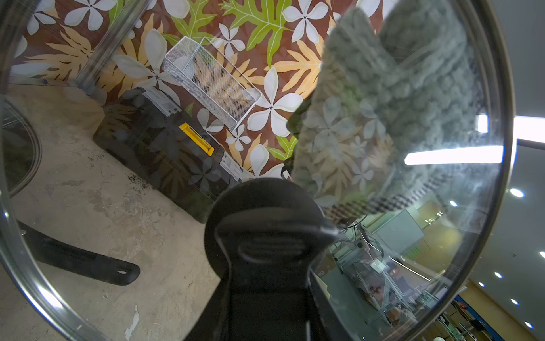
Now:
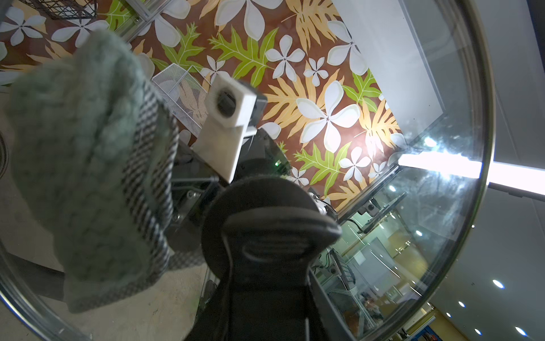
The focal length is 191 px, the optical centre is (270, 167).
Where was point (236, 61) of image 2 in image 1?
[250, 27]
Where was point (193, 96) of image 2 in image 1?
[208, 72]
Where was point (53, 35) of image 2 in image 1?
[65, 19]
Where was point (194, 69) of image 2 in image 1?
[207, 40]
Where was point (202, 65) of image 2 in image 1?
[214, 35]
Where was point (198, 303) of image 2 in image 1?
hidden
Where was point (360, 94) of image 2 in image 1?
hidden
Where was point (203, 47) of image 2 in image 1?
[215, 14]
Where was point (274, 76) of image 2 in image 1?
[293, 39]
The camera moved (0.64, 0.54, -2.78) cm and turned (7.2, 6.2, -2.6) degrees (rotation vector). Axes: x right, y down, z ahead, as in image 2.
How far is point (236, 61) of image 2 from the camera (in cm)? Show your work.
Match in image 1: (250, 27)
Lens distortion: small, but non-square pixels can throw off triangulation
Depth by eye ≈ 70.9 cm
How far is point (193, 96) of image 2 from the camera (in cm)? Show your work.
Match in image 1: (208, 72)
Lens distortion: small, but non-square pixels can throw off triangulation
Depth by eye ≈ 71.3 cm
